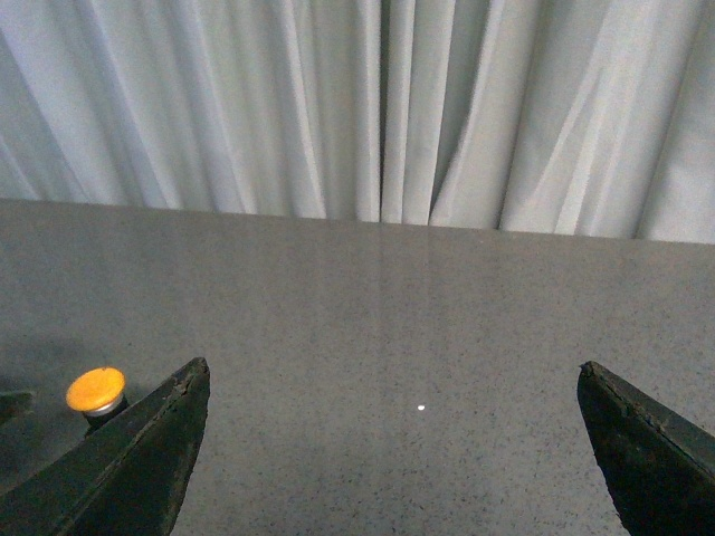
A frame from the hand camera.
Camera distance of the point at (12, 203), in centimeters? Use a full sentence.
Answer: The z-distance from the camera to the point at (12, 203) is 78.7 centimeters.
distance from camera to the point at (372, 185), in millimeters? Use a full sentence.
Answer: The estimated depth of the point at (372, 185) from the camera is 662 millimeters.
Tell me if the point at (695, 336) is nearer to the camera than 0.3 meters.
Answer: No
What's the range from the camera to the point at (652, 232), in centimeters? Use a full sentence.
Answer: The z-distance from the camera to the point at (652, 232) is 61.4 centimeters.
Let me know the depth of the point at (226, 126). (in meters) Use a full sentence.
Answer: Relative to the camera, the point at (226, 126) sits at a depth of 0.654 meters.
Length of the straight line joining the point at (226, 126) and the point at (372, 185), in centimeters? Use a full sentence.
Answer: The estimated distance from the point at (372, 185) to the point at (226, 126) is 23.3 centimeters.
